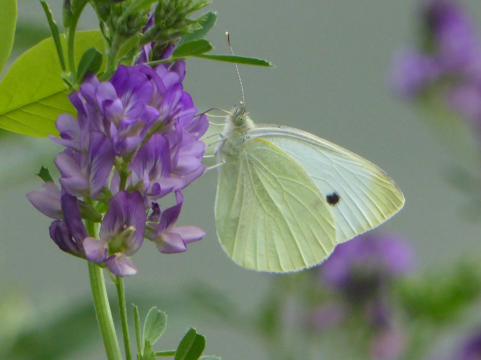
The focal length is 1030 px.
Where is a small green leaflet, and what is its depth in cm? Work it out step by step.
Location: (235, 59)
Opposite edges: (194, 56), (273, 64)
Apparent size = √((273 − 194)² + (64 − 56)²) = 79 px
True size ≈ 1.1 cm
Distance = focal length × true size / apparent size = 1030 × 1.1 / 79 = 14.3 cm
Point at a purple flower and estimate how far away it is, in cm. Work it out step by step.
Location: (121, 159)
Opposite edges: (92, 261), (169, 46)
Apparent size = √((169 − 92)² + (261 − 46)²) = 228 px
True size ≈ 3.1 cm
Distance = focal length × true size / apparent size = 1030 × 3.1 / 228 = 14.0 cm
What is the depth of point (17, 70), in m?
0.15
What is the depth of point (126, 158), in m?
0.14
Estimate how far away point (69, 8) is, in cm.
13.8
